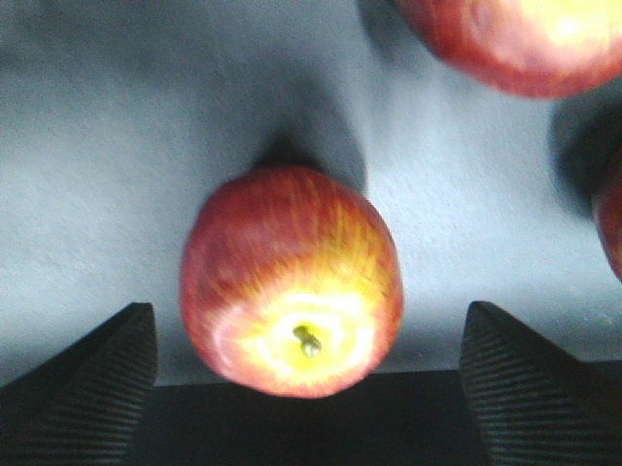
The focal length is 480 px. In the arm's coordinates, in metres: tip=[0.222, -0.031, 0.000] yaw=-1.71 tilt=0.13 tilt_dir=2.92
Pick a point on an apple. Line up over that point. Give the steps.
Apple: pixel (282, 271)
Going straight down, the gripper lands at: (309, 296)
Offset right in the picture ≈ -0.008 m
Offset up in the picture ≈ 0.006 m
Picture right, in the arm's axes = (cos(yaw), sin(yaw)) = (cos(-1.71), sin(-1.71)) = (-0.139, -0.990)
Picture up, in the arm's axes = (-sin(yaw), cos(yaw)) = (0.990, -0.139)
Move = offset right × picture right + offset up × picture up = -0.008 × (-0.139, -0.990) + 0.006 × (0.990, -0.139) = (0.007, 0.007) m
New position = tip + move = (0.222, -0.031) + (0.007, 0.007) = (0.229, -0.024) m
Length of the move = √(0.007² + 0.007²) = 0.010 m
Already lined up (within 0.02 m)? 0.010 < 0.02, so yes
